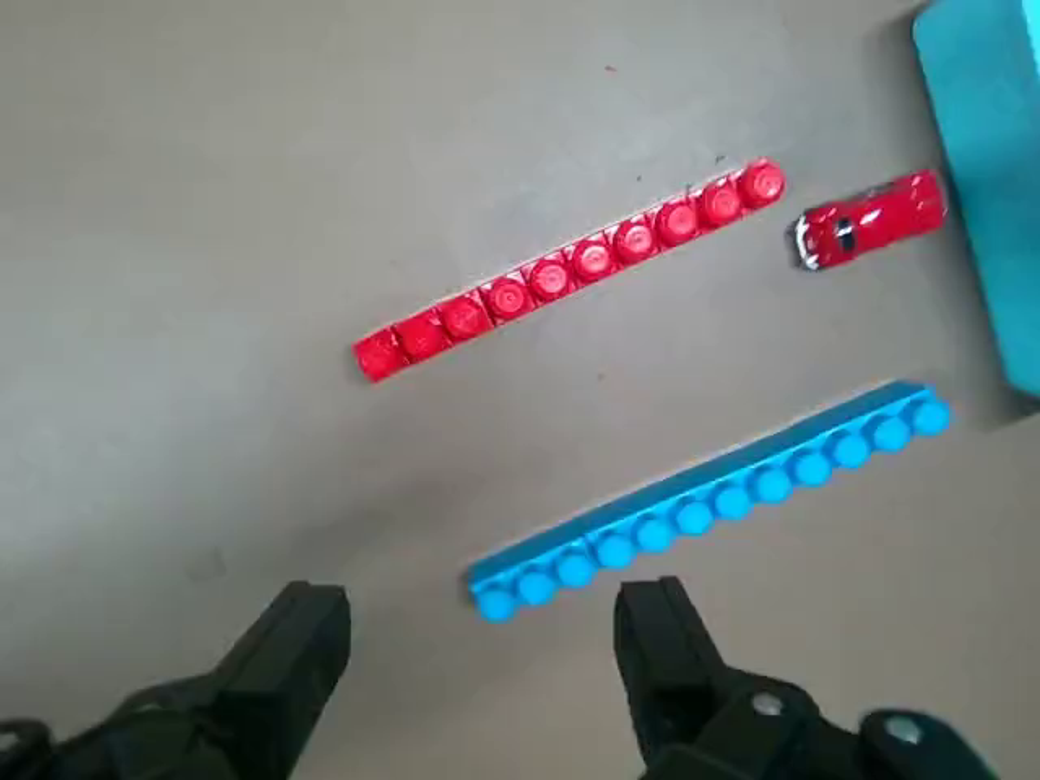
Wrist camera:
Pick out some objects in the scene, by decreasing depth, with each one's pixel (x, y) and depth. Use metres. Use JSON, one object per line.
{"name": "blue toy brick strip", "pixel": [805, 454], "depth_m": 0.460}
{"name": "red toy car", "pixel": [837, 233], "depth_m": 0.447}
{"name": "red toy brick strip", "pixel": [590, 259], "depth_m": 0.418}
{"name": "teal block", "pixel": [979, 59], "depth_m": 0.400}

